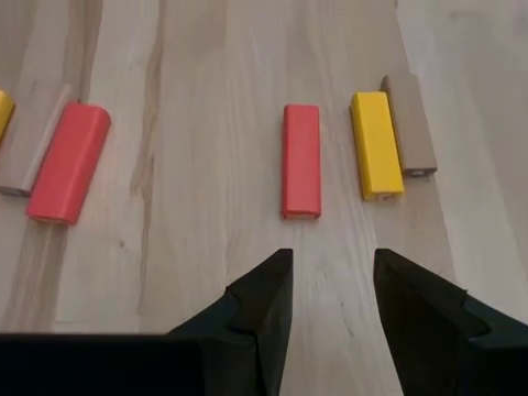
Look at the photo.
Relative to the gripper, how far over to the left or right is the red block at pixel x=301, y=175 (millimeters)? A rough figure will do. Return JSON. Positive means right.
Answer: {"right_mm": -12}
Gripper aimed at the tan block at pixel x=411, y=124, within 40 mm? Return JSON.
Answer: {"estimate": false}
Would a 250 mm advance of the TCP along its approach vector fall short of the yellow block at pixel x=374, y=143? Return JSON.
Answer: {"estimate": false}
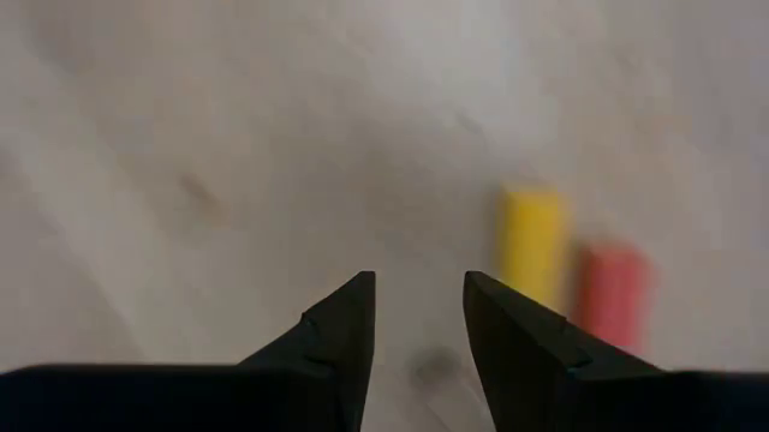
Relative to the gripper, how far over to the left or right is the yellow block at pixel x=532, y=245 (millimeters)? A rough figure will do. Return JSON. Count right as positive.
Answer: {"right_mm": 54}
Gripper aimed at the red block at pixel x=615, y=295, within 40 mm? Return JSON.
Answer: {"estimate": false}
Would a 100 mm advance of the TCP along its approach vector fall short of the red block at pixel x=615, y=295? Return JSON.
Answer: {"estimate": false}
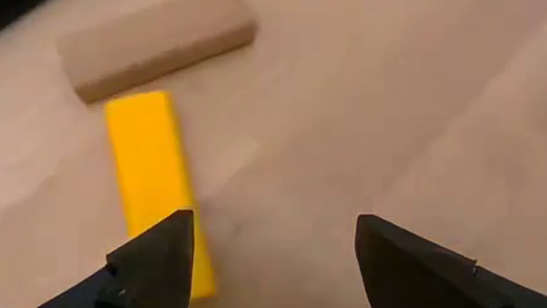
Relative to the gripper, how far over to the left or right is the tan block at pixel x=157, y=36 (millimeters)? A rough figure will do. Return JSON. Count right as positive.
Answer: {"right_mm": -43}
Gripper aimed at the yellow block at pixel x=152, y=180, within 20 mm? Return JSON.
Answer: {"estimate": false}
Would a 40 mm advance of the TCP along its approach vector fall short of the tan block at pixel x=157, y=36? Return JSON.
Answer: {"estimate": true}
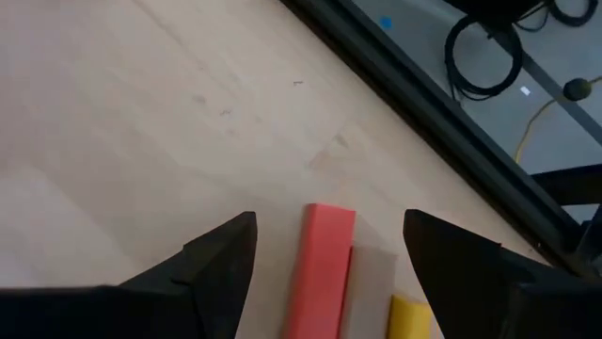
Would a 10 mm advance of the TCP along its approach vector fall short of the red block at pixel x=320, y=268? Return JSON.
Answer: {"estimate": true}
